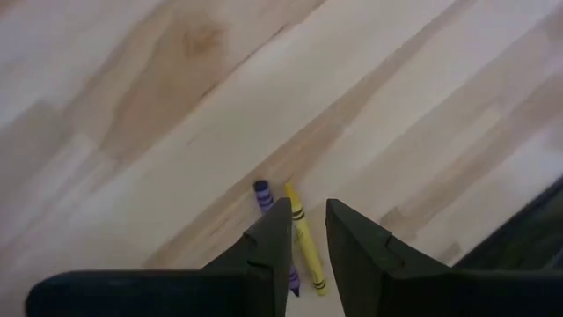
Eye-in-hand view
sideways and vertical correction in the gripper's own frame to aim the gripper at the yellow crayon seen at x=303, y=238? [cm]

The gripper should go 0.2 centimetres to the right and 4.9 centimetres down.

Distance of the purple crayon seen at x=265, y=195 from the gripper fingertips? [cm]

About 4.9 centimetres.

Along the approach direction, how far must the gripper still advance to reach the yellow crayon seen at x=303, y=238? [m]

0.053 metres or so.

